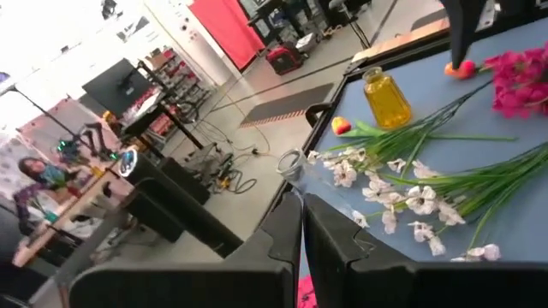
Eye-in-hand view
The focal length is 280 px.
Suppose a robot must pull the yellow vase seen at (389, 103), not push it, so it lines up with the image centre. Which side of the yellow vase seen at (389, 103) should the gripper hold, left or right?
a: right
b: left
b
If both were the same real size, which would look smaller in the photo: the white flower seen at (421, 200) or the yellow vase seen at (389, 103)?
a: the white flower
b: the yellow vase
b
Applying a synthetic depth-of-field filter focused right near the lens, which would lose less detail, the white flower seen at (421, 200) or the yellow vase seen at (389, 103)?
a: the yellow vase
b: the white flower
b
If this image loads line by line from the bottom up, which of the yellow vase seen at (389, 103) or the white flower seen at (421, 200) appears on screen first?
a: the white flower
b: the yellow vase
a
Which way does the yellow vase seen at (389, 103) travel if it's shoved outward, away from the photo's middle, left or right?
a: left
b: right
b
